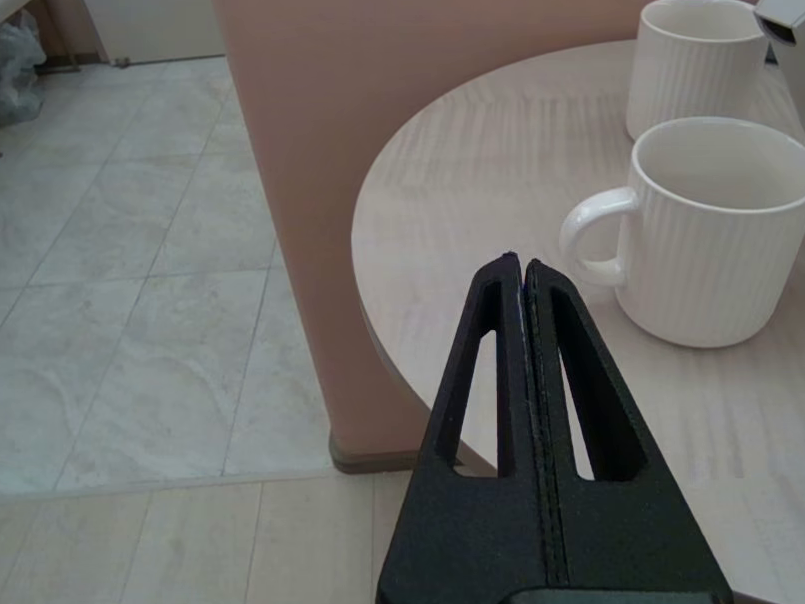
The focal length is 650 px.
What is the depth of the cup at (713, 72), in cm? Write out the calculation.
Real span: about 8.8 cm
Edge pixels: (632, 62), (758, 78)
Span in the image = sqrt((758 - 632)^2 + (78 - 62)^2) = 127 px
Depth = focal length * real span / span in the image = 650 * 8.8 / 127 = 45.0 cm
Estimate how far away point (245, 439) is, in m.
1.122
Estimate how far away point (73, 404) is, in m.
1.177
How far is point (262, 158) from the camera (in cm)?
70.8
